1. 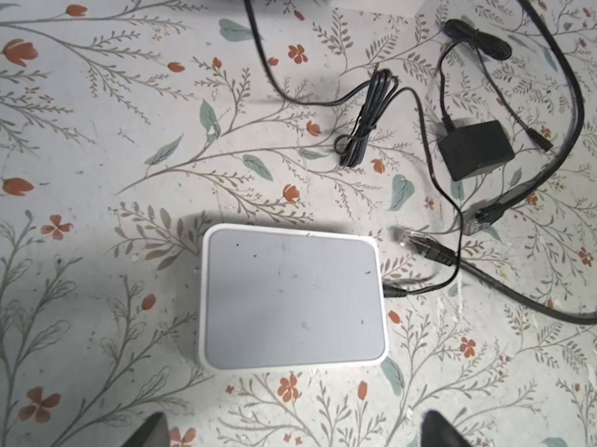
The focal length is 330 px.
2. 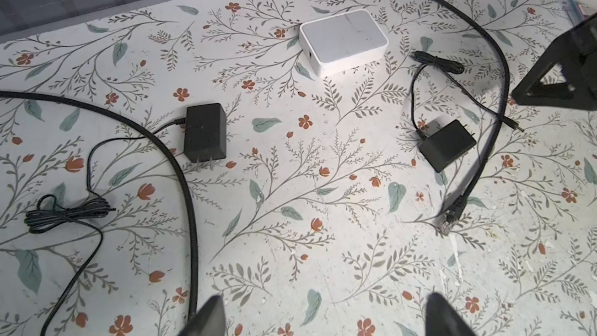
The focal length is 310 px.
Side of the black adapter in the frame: left.
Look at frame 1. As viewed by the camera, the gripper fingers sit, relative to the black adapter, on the left.
